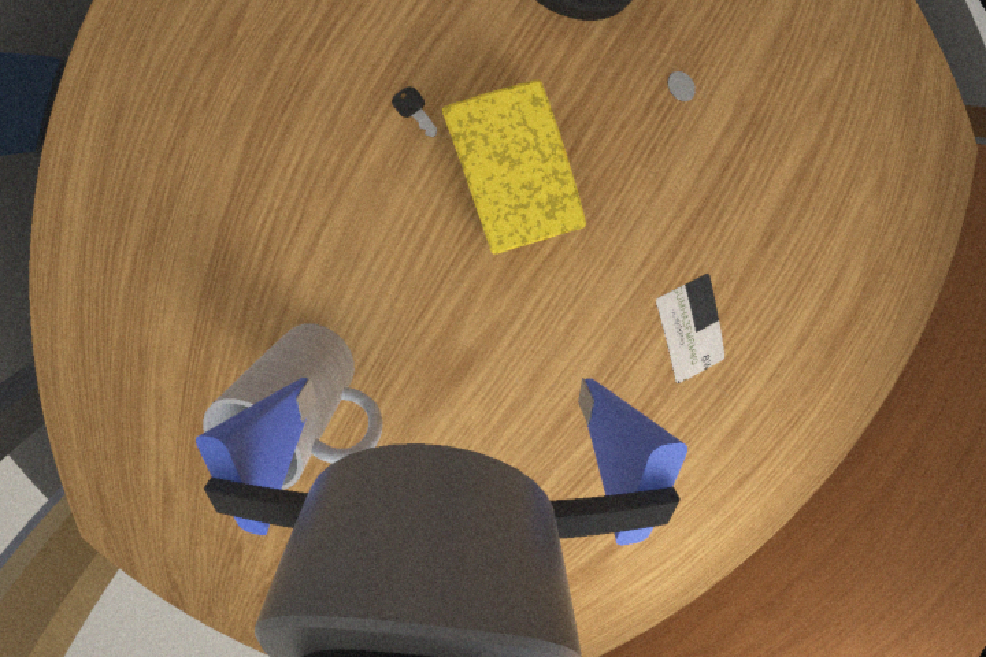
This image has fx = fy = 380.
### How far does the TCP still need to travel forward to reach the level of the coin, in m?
0.136

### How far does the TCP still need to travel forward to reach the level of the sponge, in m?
0.098

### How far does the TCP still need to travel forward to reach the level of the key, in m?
0.135

